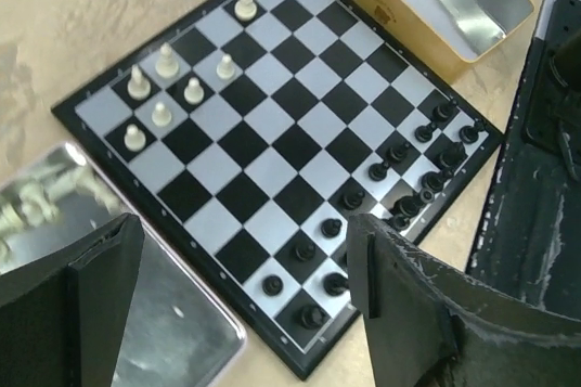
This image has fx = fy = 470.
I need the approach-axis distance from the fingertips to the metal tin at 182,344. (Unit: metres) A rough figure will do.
Roughly 0.04 metres ahead of the tips.
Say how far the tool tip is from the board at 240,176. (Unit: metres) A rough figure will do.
About 0.23 metres from the board at 240,176.
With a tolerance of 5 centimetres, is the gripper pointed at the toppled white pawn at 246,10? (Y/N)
N
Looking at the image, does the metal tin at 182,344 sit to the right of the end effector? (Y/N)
N
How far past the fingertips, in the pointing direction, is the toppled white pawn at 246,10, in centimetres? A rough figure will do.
30 centimetres forward.
